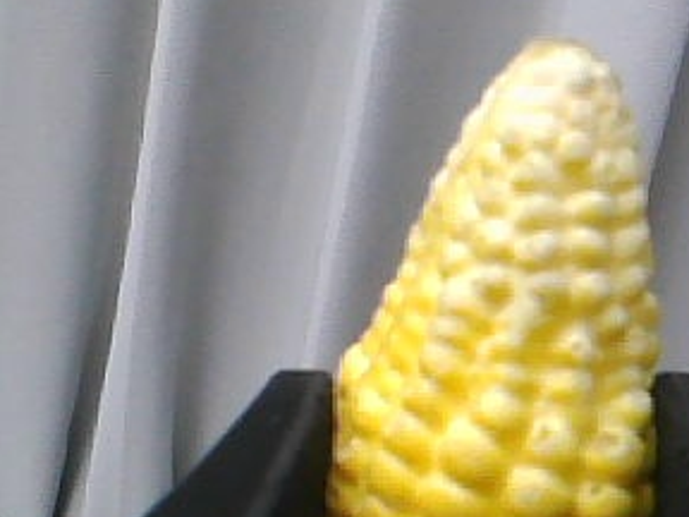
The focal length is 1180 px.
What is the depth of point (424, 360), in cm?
10.9
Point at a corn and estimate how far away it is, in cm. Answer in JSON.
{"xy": [491, 499], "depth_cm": 10.4}
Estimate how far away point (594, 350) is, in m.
0.109
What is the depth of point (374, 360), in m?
0.114
